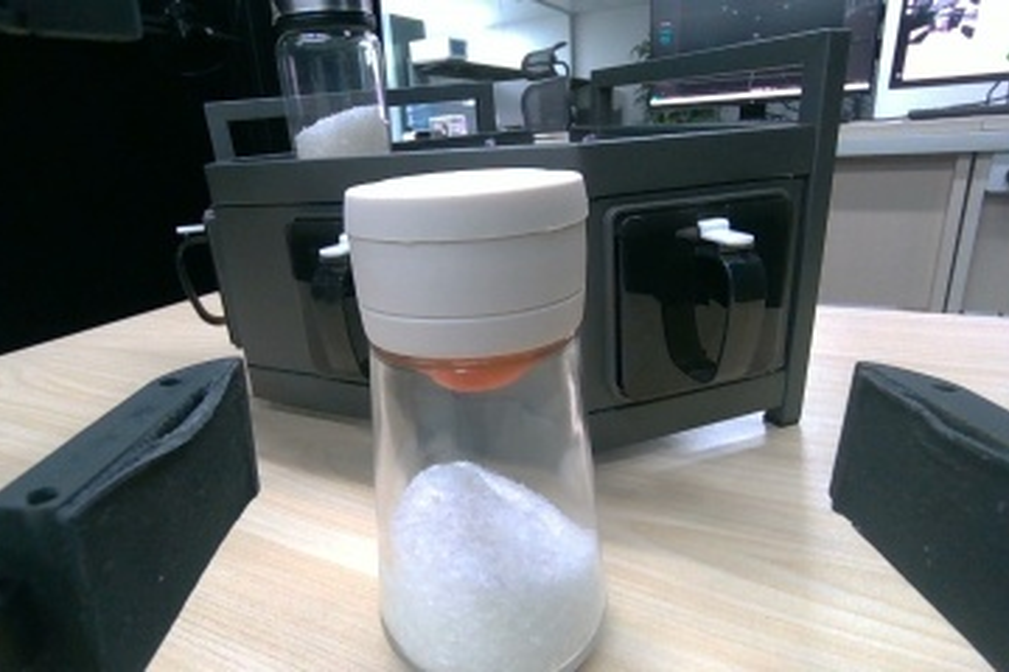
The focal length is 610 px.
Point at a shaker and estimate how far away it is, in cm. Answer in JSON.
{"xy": [480, 421], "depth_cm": 14.0}
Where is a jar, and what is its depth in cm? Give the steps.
Pixel: (332, 91)
Edge pixels: (281, 82), (379, 73)
Span in pixels = √((379 − 281)² + (82 − 73)²) = 98 px
Physical span ≈ 5.5 cm
Distance from the camera = focal length × physical span / span in pixels = 610 × 5.5 / 98 = 34.2 cm
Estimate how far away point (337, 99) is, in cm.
33.2
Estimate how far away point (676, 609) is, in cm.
19.6
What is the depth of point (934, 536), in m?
0.078
